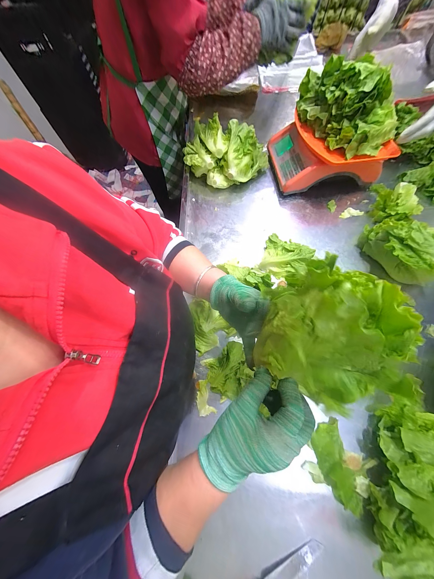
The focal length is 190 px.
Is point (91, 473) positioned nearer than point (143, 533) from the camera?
Yes

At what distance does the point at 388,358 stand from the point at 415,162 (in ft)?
2.924

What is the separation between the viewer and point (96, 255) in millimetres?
186

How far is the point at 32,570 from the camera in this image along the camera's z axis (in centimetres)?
12.0

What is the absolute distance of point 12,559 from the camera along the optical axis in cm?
11.8

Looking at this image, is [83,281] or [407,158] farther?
[407,158]

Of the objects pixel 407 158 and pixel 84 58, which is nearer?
pixel 407 158

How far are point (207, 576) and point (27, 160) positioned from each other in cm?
62.1

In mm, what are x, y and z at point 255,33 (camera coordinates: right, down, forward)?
(107, -701, 534)

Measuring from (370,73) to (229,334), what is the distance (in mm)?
673

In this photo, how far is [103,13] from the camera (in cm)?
51.1

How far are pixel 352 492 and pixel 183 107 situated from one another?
47.18 inches

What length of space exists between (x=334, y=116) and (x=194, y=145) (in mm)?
403

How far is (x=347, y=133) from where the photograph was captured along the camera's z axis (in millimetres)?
489

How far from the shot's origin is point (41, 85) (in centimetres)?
130.8

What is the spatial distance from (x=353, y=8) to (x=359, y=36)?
165.8 centimetres

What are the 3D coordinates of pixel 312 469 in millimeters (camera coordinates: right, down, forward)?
(177, 332, 360)

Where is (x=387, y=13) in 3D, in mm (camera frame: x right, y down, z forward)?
(423, -687, 484)

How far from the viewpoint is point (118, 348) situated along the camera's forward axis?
0.709ft

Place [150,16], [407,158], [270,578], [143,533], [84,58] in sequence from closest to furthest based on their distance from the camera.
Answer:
1. [143,533]
2. [270,578]
3. [150,16]
4. [407,158]
5. [84,58]

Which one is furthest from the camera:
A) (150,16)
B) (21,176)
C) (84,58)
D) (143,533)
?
(84,58)

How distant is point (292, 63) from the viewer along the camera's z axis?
36.82 inches

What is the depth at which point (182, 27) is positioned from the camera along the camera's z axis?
1.507 ft
